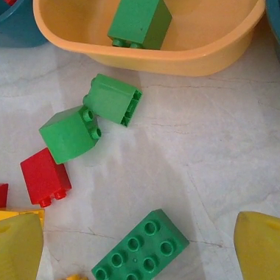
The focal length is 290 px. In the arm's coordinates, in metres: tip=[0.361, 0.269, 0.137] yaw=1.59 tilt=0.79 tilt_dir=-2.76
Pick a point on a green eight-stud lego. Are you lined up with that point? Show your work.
Green eight-stud lego: at (140, 258)
Going straight down, the gripper lands at: (195, 210)
Error right in the picture ≈ -0.037 m
Error up in the picture ≈ -0.029 m
Picture right, in the arm's axes = (cos(yaw), sin(yaw)) = (cos(1.59), sin(1.59)) = (-0.019, 1.000)
Picture up, in the arm's axes = (-sin(yaw), cos(yaw)) = (-1.000, -0.019)
Move = error right * picture right + error up * picture up = -0.037 * (-0.019, 1.000) + (-0.029) * (-1.000, -0.019) = (0.030, -0.036) m
Target = tip + move = (0.361, 0.269) + (0.030, -0.036) = (0.391, 0.233) m
Distance to move = sqrt(0.030^2 + (-0.036)^2) = 0.047 m
Lined up (within 0.02 m)? 0.047 >= 0.02, so no
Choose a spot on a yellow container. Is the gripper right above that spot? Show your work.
Yellow container: at (225, 51)
Going straight down, the gripper lands at: (195, 210)
Error right in the picture ≈ 0.031 m
Error up in the picture ≈ 0.089 m
Picture right, in the arm's axes = (cos(yaw), sin(yaw)) = (cos(1.59), sin(1.59)) = (-0.019, 1.000)
Picture up, in the arm's axes = (-sin(yaw), cos(yaw)) = (-1.000, -0.019)
Move = error right * picture right + error up * picture up = 0.031 * (-0.019, 1.000) + 0.089 * (-1.000, -0.019) = (-0.090, 0.029) m
Target = tip + move = (0.361, 0.269) + (-0.090, 0.029) = (0.271, 0.298) m
Distance to move = sqrt((-0.090)^2 + 0.029^2) = 0.095 m
Lined up (within 0.02 m)? 0.095 >= 0.02, so no
